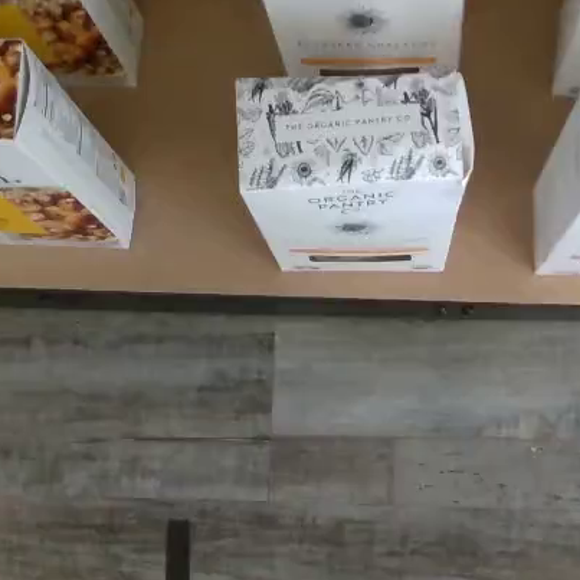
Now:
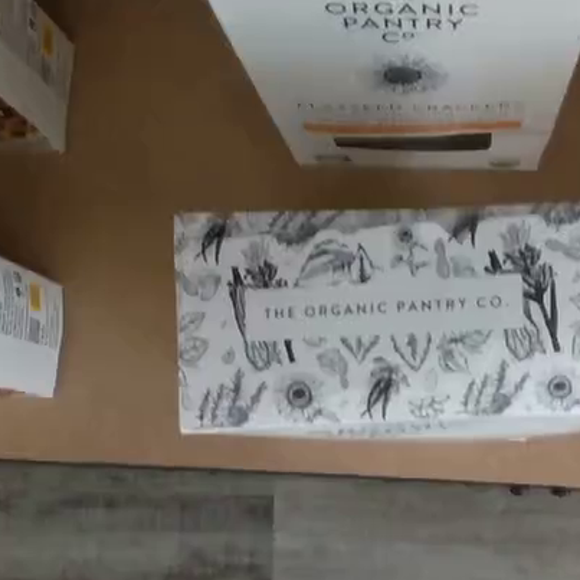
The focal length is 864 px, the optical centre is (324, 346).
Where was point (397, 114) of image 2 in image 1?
[359, 49]
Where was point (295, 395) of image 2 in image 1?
[302, 170]
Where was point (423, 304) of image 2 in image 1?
[369, 120]
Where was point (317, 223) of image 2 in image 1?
[314, 81]
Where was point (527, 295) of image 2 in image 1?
[422, 114]
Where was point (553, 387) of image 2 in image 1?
[436, 163]
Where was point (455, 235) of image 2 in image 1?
[386, 84]
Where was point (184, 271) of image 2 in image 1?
[242, 107]
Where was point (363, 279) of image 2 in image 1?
[338, 108]
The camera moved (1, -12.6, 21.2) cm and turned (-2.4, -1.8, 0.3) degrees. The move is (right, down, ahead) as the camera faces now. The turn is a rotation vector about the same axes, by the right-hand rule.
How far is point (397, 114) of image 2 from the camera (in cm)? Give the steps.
Same point in image 1: (359, 49)
Lens distortion: small
With the camera's turn undone = (359, 49) rotated by (2.4, 1.8, -0.3) degrees = (385, 7)
Shift in y = 7 − 114 = -107 px
Pixels from centre = 7 − 346 = -339 px
Depth = (focal length × move down − pixels from centre × move ahead) ÷ shift = (864 × (-12.6) − (-339) × 21.2) ÷ (-107) = (-10886.4 − (-7186.8)) ÷ (-107) = -3699.6 ÷ (-107) = 34.6 cm
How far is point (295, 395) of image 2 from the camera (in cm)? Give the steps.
Same point in image 1: (302, 170)
Lens distortion: small
With the camera's turn undone = (302, 170) rotated by (2.4, 1.8, -0.3) degrees = (328, 132)
Shift in y = 132 − 395 = -263 px
Pixels from centre = 132 − 346 = -214 px
Depth = (focal length × move down − pixels from centre × move ahead) ÷ shift = (864 × (-12.6) − (-214) × 21.2) ÷ (-263) = (-10886.4 − (-4536.8)) ÷ (-263) = -6349.6 ÷ (-263) = 24.1 cm
